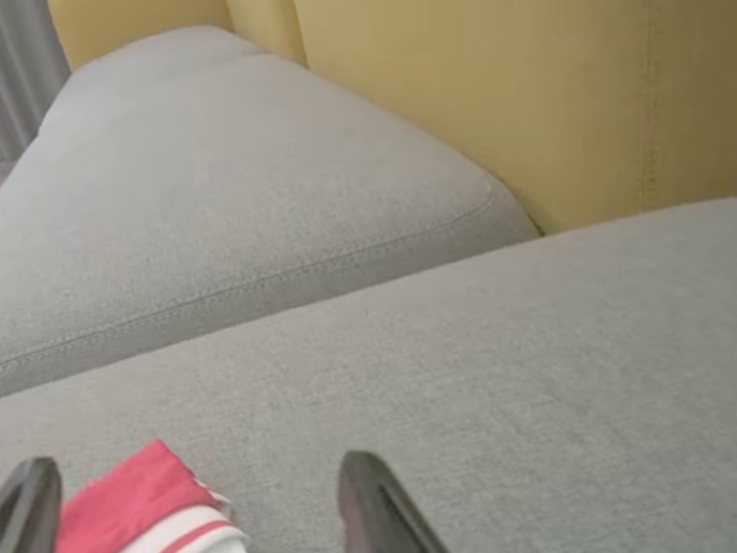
**100 cm: is the yellow backrest at (x=628, y=26) farther than that from the camera?**
nope

**Distance to the point at (x=355, y=260) exceeds distance to the point at (x=36, y=542) by how much? Roughly is fine.**
Just about 47 cm.

**How far away does the point at (x=98, y=60) sit from the point where this was shot? Roughly is fine.**
Its depth is about 247 cm.

